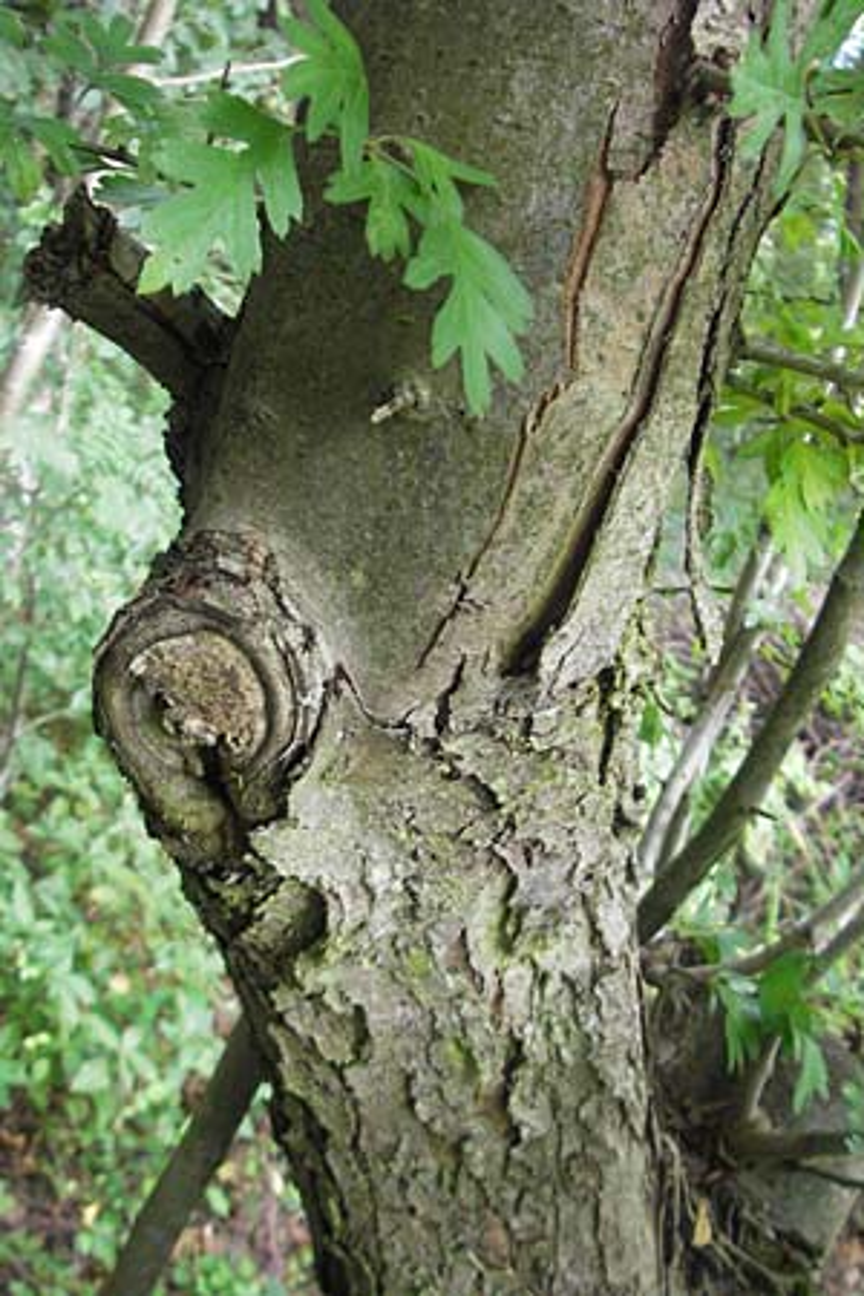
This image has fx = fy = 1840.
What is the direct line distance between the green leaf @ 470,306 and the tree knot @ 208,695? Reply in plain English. It's about 12.6 centimeters.
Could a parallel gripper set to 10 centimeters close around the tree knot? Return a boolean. true
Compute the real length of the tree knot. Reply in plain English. 8.8 centimeters.
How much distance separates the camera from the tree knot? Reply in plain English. 48.8 centimeters.
